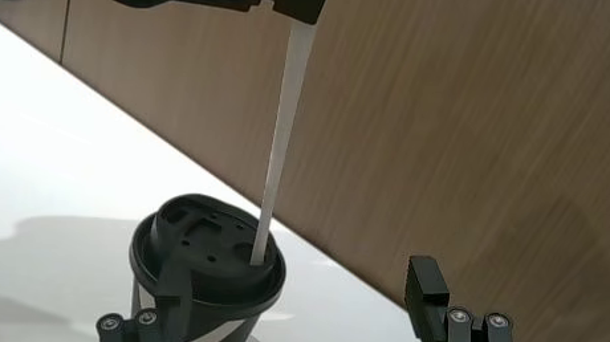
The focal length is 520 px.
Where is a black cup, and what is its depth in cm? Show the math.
Pixel: (191, 247)
Endpoints: (130, 247), (251, 329)
Size in pixels = √((251 − 130)² + (329 − 247)²) = 146 px
Physical size ≈ 8.1 cm
Distance = focal length × physical size ÷ size in pixels = 520 × 8.1 ÷ 146 = 28.8 cm
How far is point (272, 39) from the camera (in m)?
0.492
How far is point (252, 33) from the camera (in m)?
0.505
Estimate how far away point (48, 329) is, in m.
0.335
